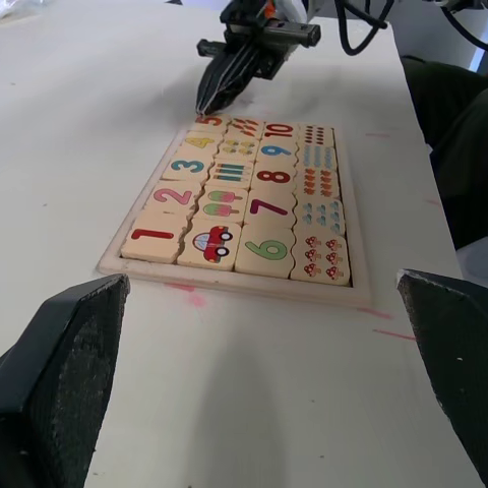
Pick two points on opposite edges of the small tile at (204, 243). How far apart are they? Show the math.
True size ≈ 2.8 cm
Edge pixels: (184, 241), (237, 247)
Apparent size = √((237 − 184)² + (247 − 241)²) = 53 px
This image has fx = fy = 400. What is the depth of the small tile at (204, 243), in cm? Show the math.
Distance from the camera = focal length × true size ÷ apparent size = 400 × 2.8 ÷ 53 = 21.1 cm
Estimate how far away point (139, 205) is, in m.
0.234
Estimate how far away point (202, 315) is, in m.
0.175
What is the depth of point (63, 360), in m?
0.063
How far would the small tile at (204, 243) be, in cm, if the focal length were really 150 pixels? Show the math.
Distance from the camera = focal length × true size ÷ apparent size = 150 × 2.8 ÷ 53 = 7.9 cm
